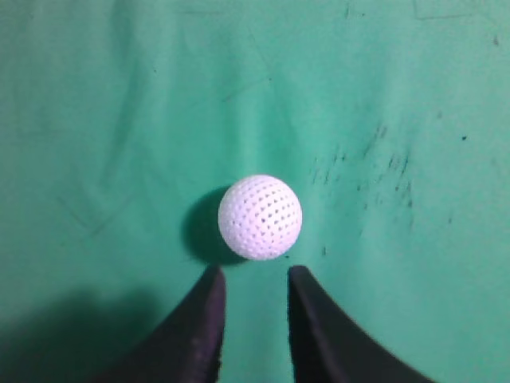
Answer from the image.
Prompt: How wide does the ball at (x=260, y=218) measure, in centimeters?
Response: roughly 4.0 cm

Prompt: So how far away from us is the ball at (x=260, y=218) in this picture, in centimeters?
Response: Roughly 17.2 cm from the viewpoint.

